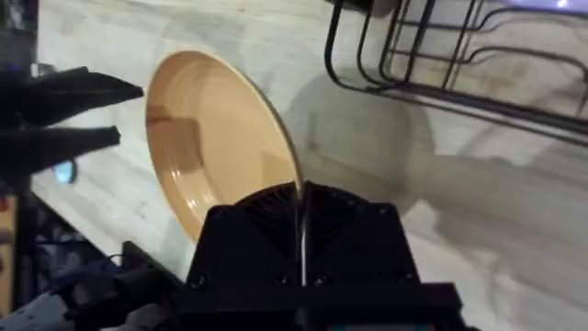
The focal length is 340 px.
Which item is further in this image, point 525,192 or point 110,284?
point 110,284

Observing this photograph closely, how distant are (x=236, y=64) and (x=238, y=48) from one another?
0.022 metres

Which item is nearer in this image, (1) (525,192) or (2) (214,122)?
(2) (214,122)

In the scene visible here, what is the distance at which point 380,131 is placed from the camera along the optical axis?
0.359m

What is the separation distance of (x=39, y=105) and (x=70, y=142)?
0.059 meters

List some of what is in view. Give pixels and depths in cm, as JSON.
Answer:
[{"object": "plate", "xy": [211, 156], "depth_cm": 24.9}]

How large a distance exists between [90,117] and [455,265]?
71.5cm

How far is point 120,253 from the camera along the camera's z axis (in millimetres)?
672

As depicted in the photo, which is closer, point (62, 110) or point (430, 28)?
point (62, 110)

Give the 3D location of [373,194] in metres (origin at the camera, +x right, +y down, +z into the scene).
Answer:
(0.083, 0.037, 0.370)

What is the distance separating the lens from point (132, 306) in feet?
1.770

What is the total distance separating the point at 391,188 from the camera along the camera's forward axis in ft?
1.175

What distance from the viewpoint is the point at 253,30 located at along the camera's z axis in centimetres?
44.0

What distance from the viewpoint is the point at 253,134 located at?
217mm

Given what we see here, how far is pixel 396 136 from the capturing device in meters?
0.350

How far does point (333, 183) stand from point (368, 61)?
142 mm

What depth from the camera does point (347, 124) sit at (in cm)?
37.9

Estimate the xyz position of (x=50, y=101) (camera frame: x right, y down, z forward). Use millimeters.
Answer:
(-187, -45, 253)
